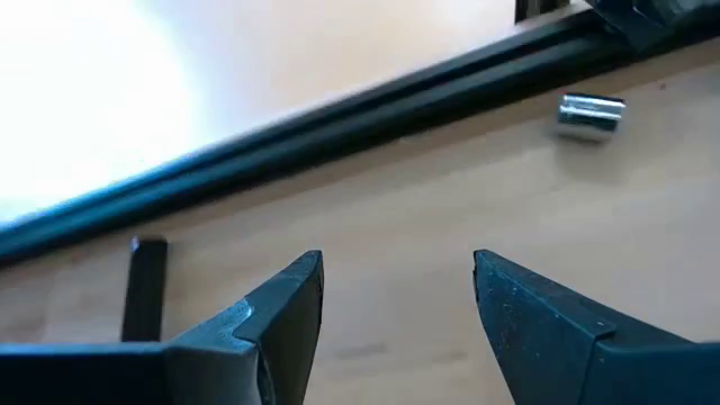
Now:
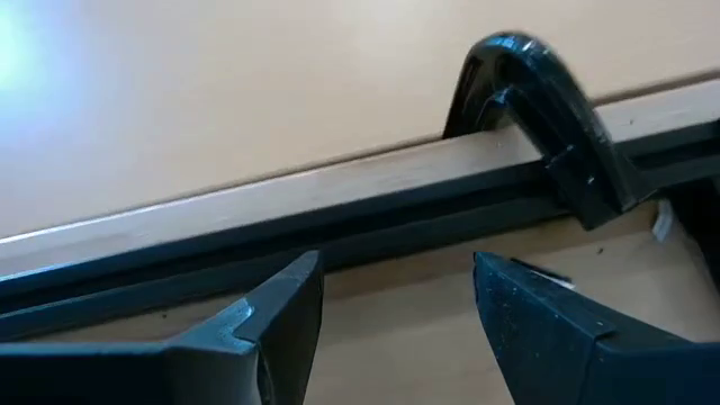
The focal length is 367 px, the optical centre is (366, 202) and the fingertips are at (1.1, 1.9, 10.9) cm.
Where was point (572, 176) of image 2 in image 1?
[614, 11]
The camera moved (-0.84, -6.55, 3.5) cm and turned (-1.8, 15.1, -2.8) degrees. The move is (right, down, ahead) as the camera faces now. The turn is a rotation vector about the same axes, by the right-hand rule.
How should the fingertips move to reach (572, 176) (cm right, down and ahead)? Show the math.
Match in image 1: (614, 11)
Lens distortion: small
Without the rotation = (614, 11) rotated by (1.8, -15.1, 2.8) degrees = (502, 31)
Disparity in y = 31 - 176 = -145 px
Pixels from centre = 31 - 202 = -171 px
Depth = (focal length × move down - pixels from centre × move ahead) / disparity = (367 × (-6.55) - (-171) × 3.5) / (-145) = (-2403.85 - (-598.5)) / (-145) = -1805.35 / (-145) = 12.5 cm
Right of the camera = (x - centre x) × depth / focal length = (572 - 366) × 12.5 / 367 = 7.0 cm
Down from the camera = (y - centre y) × depth / focal length = (176 - 202) × 12.5 / 367 = -0.9 cm
From the fingertips = (right, down, depth) - fingertips = (7.0, -0.9, 12.5) - (1.1, 1.9, 10.9) = (5.9, -2.8, 1.6) cm
If I closed now, would that point be between the fingertips? no
